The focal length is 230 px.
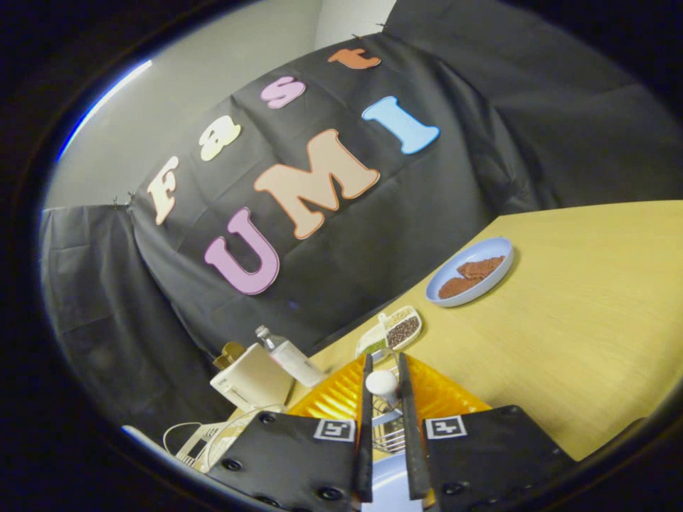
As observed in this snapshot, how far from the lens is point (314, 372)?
42.5 centimetres

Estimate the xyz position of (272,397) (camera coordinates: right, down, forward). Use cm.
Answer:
(-17.4, 35.0, 41.2)

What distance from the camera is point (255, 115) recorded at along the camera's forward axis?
77.5cm

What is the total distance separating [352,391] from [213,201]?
0.968 m

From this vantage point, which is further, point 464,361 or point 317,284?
point 317,284

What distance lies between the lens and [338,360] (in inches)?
19.37

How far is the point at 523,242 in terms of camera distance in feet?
1.241

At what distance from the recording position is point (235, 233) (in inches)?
32.51

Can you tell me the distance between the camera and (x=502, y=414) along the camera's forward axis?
50mm

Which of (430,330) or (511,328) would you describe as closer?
(511,328)

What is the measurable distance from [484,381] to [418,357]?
0.134 m

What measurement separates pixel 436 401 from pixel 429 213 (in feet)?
2.224

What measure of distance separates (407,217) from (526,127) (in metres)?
0.611

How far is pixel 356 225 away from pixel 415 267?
0.802 ft

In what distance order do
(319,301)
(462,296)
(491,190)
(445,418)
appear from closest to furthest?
(445,418) < (462,296) < (491,190) < (319,301)

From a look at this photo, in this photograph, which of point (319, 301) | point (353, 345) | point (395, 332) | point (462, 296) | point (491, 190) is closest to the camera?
point (462, 296)

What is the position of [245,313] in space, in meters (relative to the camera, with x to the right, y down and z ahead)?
(-0.390, 0.253, 0.849)

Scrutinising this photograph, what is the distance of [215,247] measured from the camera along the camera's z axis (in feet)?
2.776

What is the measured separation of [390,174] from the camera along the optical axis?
2.270 feet

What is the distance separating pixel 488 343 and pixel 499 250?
0.247 m

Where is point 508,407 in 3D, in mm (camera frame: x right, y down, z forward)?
(59, 67, 52)

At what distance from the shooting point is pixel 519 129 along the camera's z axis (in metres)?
0.538

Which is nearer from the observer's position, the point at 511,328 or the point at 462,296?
the point at 511,328
